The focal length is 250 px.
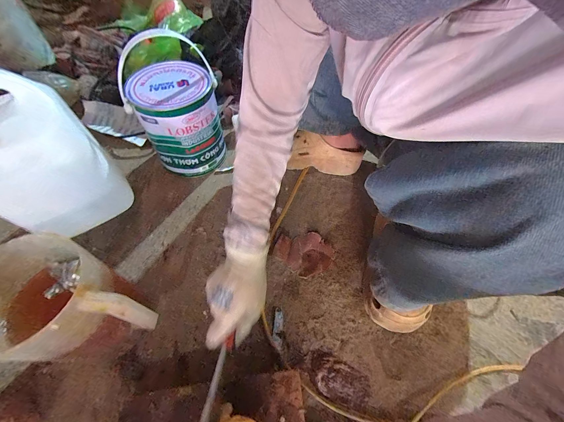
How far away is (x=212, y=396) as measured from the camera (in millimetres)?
317

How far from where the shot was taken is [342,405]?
0.401 metres

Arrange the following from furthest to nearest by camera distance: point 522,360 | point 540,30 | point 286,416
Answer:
1. point 522,360
2. point 286,416
3. point 540,30

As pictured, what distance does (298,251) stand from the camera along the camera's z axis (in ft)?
1.723

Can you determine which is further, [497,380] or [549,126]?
[497,380]

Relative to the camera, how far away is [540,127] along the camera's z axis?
13.1cm

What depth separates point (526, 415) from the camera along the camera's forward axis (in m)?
0.169

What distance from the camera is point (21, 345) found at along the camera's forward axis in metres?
0.248

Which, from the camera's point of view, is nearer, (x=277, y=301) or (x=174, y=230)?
(x=277, y=301)

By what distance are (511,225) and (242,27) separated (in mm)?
818

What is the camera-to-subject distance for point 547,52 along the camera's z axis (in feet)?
0.405

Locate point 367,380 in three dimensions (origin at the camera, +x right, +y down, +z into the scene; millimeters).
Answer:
(142, 285, 425)

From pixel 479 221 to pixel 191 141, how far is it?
0.495m

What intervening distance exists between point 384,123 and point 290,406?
0.387 metres

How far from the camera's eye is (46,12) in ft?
3.407

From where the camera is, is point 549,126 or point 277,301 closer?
point 549,126

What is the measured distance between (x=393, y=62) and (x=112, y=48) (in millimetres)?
910

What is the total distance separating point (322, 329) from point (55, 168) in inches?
20.08

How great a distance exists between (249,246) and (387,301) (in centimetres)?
20.8

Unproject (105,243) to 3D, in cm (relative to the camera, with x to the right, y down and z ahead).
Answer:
(-36.3, 6.6, 52.3)

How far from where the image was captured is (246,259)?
355 mm

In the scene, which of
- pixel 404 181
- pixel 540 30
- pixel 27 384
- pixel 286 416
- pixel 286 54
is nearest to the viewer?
pixel 540 30

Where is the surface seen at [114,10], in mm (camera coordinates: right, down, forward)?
(-762, -918, 1157)
